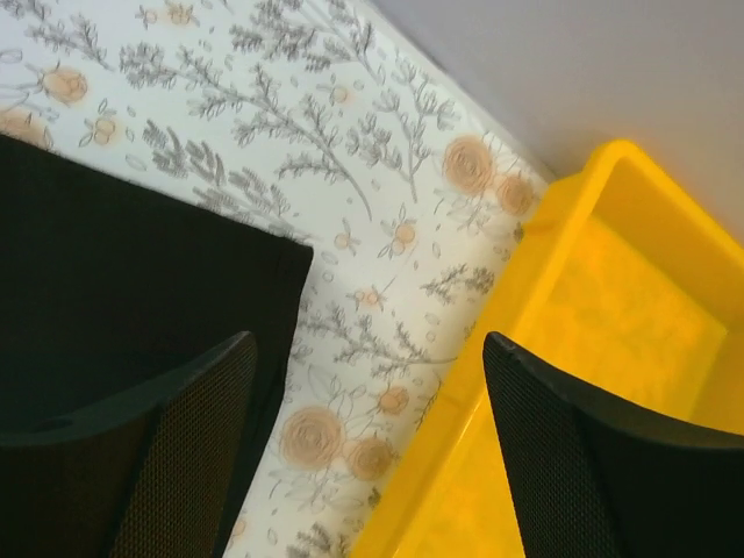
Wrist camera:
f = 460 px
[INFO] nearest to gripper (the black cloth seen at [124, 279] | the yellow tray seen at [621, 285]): black cloth
